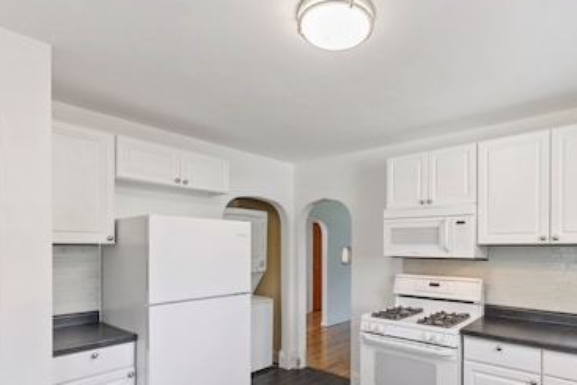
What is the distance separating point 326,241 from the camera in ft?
23.4

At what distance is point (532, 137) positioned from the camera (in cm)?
239

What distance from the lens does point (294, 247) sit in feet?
13.9

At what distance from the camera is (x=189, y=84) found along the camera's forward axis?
244 cm

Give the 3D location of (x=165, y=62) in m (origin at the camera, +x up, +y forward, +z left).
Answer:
(0.67, 2.19, 0.63)

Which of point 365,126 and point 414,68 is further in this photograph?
point 365,126

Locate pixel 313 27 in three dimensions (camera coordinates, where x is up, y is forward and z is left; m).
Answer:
(0.65, 1.60, -0.12)

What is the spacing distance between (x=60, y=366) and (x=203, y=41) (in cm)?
190

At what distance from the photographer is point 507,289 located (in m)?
2.61

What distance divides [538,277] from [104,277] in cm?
322

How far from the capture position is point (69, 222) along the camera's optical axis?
8.26 ft

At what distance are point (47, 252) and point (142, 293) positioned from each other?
600 mm

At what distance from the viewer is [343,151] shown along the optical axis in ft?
12.6

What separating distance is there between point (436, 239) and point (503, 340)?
897mm

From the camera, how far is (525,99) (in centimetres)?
239

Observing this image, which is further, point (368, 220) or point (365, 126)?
point (368, 220)

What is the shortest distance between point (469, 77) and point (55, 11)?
2059 millimetres

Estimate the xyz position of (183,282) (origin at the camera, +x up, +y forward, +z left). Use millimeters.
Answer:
(-610, 2454, 670)

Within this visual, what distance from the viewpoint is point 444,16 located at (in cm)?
162

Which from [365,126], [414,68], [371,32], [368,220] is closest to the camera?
[371,32]

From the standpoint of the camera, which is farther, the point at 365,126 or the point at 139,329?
the point at 365,126

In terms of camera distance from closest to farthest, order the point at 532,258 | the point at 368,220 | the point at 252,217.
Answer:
the point at 532,258
the point at 368,220
the point at 252,217

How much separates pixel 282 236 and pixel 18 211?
110 inches
